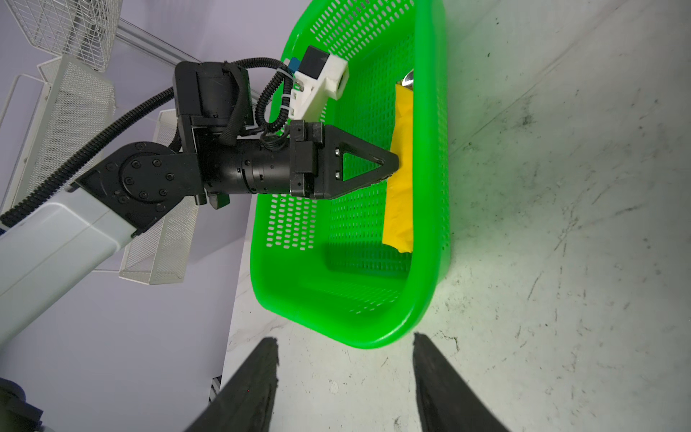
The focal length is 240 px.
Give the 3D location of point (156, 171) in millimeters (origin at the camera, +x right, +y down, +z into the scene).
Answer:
(-159, -30, 208)

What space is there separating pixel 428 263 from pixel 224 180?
0.655ft

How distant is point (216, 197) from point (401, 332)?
0.709 ft

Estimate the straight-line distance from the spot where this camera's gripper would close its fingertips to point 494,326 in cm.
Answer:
15.6

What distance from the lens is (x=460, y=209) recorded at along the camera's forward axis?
22.5 cm

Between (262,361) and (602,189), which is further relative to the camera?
(602,189)

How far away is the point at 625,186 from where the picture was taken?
0.150 metres

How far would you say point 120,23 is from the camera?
52.7 cm

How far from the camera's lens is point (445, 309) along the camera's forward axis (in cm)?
21.9

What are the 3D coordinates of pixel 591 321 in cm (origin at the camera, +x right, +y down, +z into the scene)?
(15.5, 6.5, 15.1)

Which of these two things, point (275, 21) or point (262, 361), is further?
point (275, 21)

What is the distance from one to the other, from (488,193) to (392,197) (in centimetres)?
8.6

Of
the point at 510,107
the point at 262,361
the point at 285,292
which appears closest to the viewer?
the point at 262,361

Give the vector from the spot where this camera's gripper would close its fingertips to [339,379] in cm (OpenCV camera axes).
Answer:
(-0.1, 14.6, 20.4)

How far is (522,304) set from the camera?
178mm

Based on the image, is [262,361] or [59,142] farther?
[59,142]

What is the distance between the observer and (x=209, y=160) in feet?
0.769

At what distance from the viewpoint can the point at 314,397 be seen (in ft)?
1.066

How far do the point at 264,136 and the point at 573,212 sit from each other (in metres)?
0.257

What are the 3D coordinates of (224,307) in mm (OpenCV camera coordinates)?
(-307, 243, 639)

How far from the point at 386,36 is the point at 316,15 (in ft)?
0.305

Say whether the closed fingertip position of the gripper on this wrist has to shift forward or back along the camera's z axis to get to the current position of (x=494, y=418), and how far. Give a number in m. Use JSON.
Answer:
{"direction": "back", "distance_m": 0.036}

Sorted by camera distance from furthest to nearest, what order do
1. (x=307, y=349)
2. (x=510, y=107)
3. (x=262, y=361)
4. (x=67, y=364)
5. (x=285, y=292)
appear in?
(x=67, y=364) → (x=307, y=349) → (x=285, y=292) → (x=510, y=107) → (x=262, y=361)

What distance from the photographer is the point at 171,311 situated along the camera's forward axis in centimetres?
57.2

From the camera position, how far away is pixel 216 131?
231mm

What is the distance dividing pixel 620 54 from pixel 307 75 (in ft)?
0.778

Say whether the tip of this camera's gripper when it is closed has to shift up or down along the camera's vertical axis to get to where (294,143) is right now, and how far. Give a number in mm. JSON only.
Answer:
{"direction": "up", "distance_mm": 106}
